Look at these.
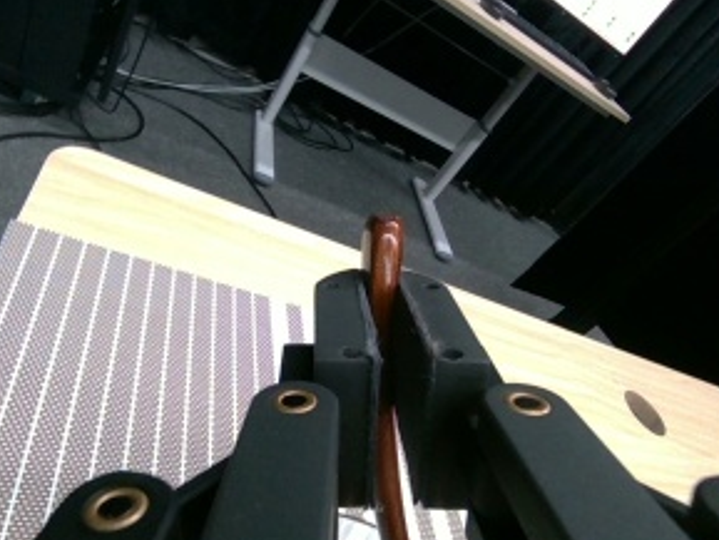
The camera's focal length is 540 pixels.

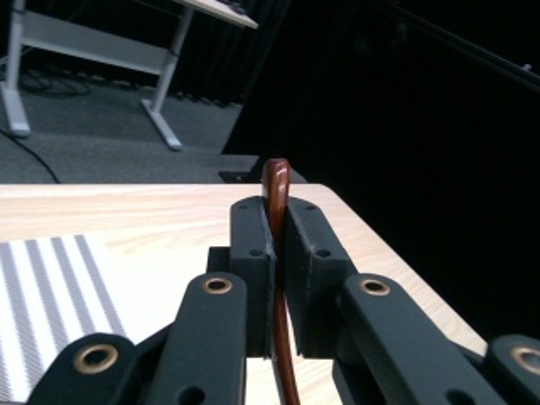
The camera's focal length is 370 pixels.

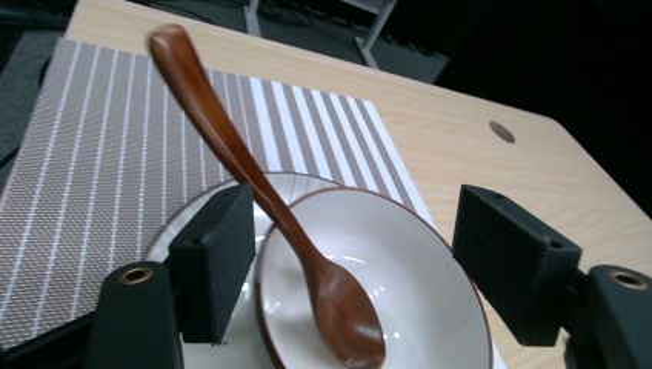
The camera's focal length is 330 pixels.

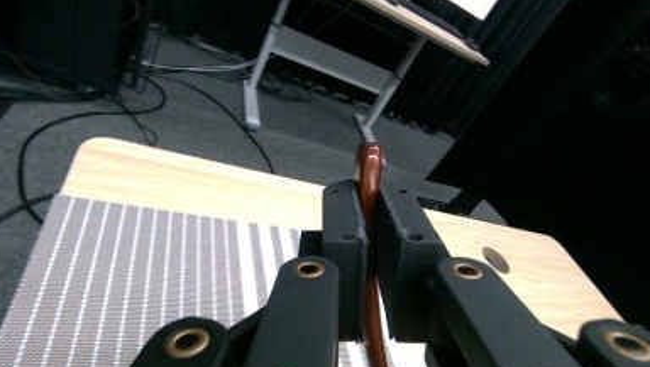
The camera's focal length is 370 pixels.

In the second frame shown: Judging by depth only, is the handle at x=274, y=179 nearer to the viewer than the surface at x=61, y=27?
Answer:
Yes.
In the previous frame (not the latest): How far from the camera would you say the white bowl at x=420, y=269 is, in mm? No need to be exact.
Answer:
190
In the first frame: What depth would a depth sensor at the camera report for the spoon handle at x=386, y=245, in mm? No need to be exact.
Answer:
107
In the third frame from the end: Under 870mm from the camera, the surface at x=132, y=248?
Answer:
Yes.
